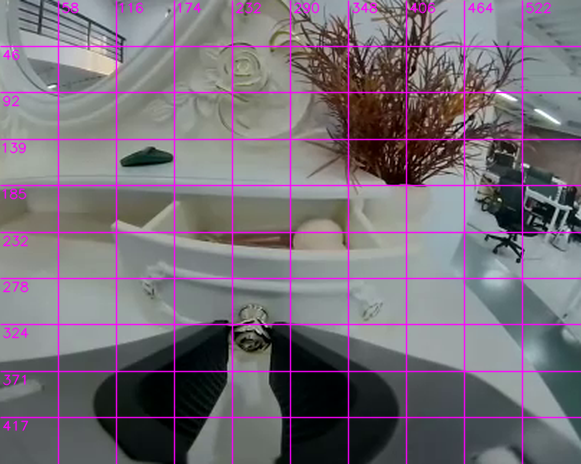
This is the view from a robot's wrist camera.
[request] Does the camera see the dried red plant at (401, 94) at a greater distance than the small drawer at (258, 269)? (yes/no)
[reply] Yes
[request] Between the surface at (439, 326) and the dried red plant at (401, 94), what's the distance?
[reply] Around 19.5 centimeters
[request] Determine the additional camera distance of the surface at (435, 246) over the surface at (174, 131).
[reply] Around 4.3 centimeters
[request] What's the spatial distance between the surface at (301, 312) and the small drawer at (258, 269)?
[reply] Around 3.5 centimeters
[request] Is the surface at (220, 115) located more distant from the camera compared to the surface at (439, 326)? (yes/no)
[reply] Yes
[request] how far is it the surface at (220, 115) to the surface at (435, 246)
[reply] Around 32.1 centimeters
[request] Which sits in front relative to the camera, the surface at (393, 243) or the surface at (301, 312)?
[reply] The surface at (301, 312)
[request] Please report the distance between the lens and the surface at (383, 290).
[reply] Around 12.6 centimeters
